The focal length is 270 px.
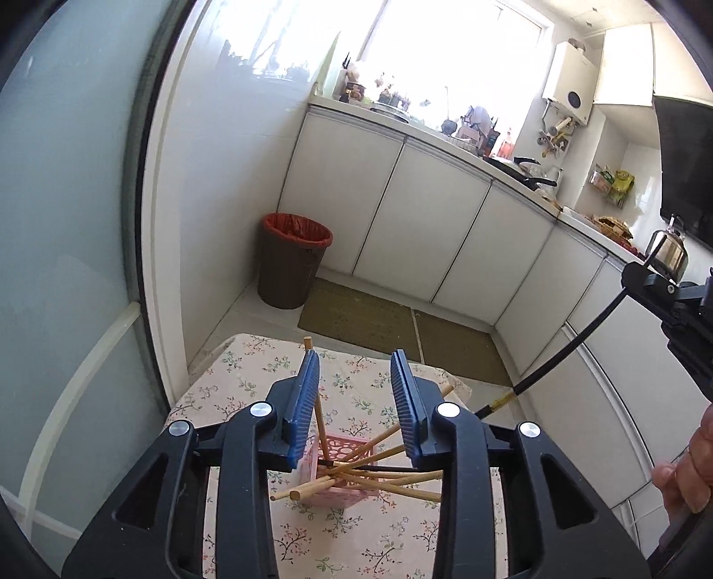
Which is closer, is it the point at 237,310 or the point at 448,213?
the point at 237,310

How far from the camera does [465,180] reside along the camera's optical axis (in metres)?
0.994

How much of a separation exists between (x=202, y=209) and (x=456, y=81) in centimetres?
166.7

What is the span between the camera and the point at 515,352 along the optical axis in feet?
3.643

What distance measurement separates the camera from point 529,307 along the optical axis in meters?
1.108

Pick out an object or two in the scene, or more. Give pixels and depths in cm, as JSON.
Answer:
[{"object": "pink lattice basket", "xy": [343, 450], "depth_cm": 29.9}]

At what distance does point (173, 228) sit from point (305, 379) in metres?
0.255

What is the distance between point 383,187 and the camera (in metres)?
1.038

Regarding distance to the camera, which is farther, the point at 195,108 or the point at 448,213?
the point at 448,213

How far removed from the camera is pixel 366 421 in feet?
1.430

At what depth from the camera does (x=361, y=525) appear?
274 millimetres

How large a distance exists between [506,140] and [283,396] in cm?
189.3

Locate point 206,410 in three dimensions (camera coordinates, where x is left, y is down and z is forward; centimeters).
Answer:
(22.8, 18.2, 34.4)

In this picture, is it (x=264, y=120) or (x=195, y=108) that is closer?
(x=195, y=108)

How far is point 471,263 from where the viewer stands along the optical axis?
1178mm

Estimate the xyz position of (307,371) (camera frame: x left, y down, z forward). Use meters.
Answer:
(0.020, 0.032, 0.104)

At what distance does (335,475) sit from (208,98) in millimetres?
592

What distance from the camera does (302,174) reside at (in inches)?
40.50
